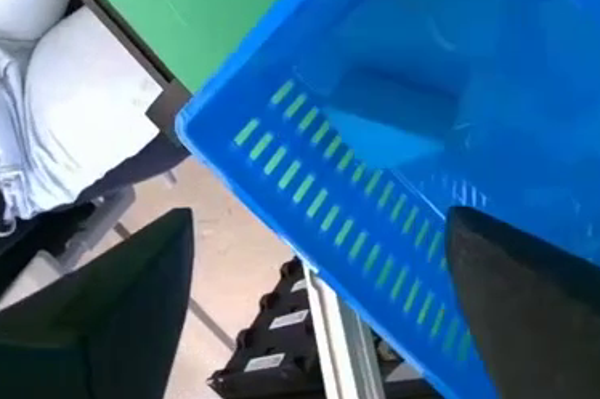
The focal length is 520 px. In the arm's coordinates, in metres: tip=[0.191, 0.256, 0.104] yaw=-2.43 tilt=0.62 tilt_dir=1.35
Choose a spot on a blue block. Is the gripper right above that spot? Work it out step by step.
Blue block: pixel (393, 112)
Spot straight below the gripper: (437, 40)
Offset right in the picture ≈ -0.007 m
Offset up in the picture ≈ -0.025 m
Picture right, in the arm's axes = (cos(yaw), sin(yaw)) = (cos(-2.43), sin(-2.43)) = (-0.757, -0.653)
Picture up, in the arm's axes = (-sin(yaw), cos(yaw)) = (0.653, -0.757)
Move = offset right * picture right + offset up * picture up = -0.007 * (-0.757, -0.653) + (-0.025) * (0.653, -0.757) = (-0.011, 0.023) m
Goal = tip + move = (0.191, 0.256) + (-0.011, 0.023) = (0.180, 0.279) m
Distance to move = sqrt((-0.011)^2 + 0.023^2) = 0.025 m
Lined up (within 0.02 m)? 0.025 >= 0.02, so no
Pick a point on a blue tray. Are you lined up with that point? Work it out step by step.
Blue tray: pixel (506, 56)
Spot straight below the gripper: (437, 40)
Offset right in the picture ≈ 0.021 m
Offset up in the picture ≈ -0.001 m
Picture right, in the arm's axes = (cos(yaw), sin(yaw)) = (cos(-2.43), sin(-2.43)) = (-0.757, -0.653)
Picture up, in the arm's axes = (-sin(yaw), cos(yaw)) = (0.653, -0.757)
Move = offset right * picture right + offset up * picture up = 0.021 * (-0.757, -0.653) + (-0.001) * (0.653, -0.757) = (-0.017, -0.013) m
Goal = tip + move = (0.191, 0.256) + (-0.017, -0.013) = (0.174, 0.243) m
Distance to move = sqrt((-0.017)^2 + (-0.013)^2) = 0.021 m
Lined up (within 0.02 m)? 0.021 >= 0.02, so no
